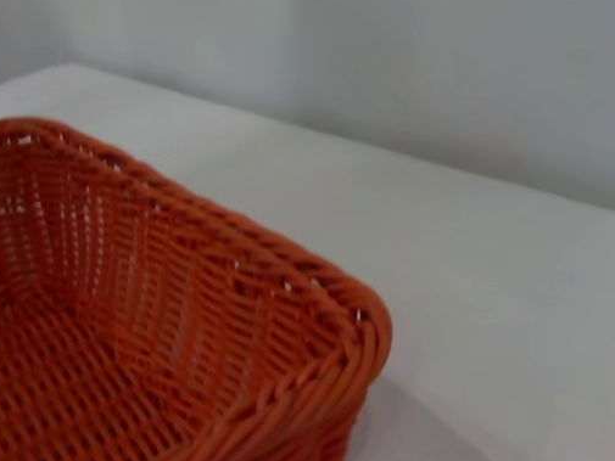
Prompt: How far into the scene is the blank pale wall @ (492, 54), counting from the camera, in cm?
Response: Roughly 42.2 centimetres.

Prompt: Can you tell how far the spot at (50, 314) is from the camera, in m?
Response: Roughly 0.367 metres.

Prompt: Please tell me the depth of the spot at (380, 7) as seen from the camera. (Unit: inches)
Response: Roughly 18.3 inches.

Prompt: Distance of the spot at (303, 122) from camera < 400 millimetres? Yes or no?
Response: No.

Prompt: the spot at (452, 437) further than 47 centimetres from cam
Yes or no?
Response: No.

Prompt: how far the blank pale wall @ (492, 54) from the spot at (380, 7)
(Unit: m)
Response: Roughly 0.083 metres.

